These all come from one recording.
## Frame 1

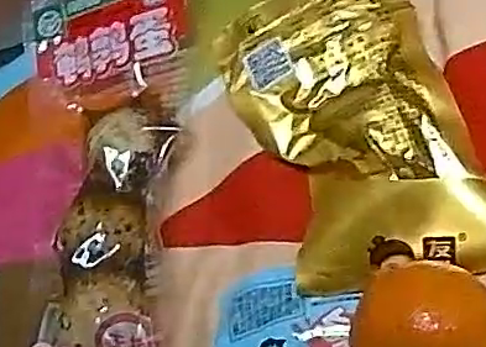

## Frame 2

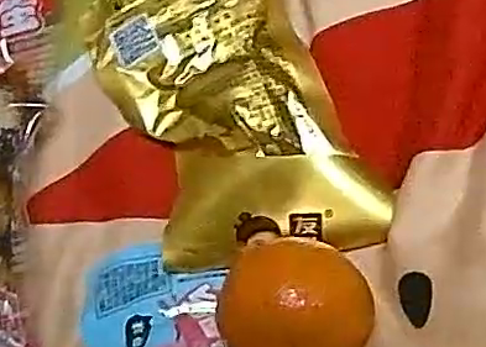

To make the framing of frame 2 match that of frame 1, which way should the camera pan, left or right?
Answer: left
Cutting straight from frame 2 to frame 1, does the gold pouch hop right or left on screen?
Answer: right
